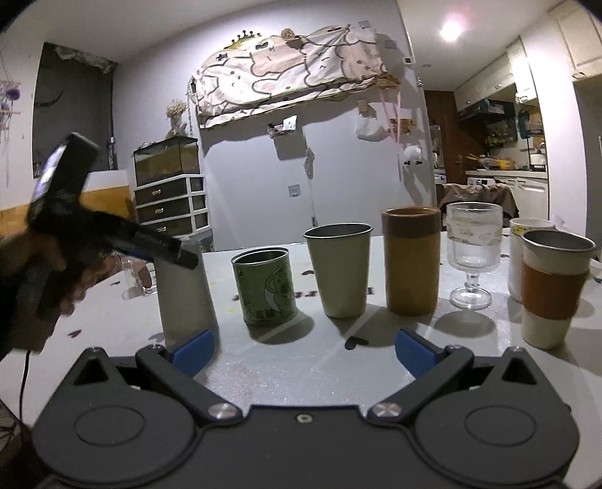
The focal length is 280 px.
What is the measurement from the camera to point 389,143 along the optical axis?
1.212m

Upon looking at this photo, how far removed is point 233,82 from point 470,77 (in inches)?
102.40

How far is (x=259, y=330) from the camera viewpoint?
1.116 feet

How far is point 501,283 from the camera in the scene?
356 millimetres

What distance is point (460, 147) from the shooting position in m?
2.967

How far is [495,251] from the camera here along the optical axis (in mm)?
279

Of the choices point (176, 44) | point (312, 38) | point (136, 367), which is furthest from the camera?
point (176, 44)

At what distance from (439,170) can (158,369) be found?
365.9cm

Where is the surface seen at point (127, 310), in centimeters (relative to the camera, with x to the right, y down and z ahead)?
(-33.4, 9.2, 43.8)

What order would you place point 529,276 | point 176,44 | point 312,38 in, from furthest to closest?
point 176,44, point 312,38, point 529,276

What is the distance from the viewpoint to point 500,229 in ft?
0.901

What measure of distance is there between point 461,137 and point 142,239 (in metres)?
3.785

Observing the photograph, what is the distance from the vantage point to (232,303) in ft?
1.418

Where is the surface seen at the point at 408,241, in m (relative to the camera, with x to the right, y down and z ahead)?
(0.113, -0.022, 0.297)

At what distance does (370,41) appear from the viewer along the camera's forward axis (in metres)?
1.017

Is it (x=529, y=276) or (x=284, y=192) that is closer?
(x=529, y=276)

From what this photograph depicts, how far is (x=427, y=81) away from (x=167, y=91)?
108.02 inches

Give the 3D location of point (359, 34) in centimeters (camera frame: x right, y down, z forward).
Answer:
(25.5, -111.7, 103.0)

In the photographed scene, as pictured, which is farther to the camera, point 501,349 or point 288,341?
point 288,341

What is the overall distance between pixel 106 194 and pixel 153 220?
42.6 centimetres

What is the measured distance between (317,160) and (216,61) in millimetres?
814

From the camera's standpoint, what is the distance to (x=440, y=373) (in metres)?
0.072

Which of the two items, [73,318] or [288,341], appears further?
[73,318]
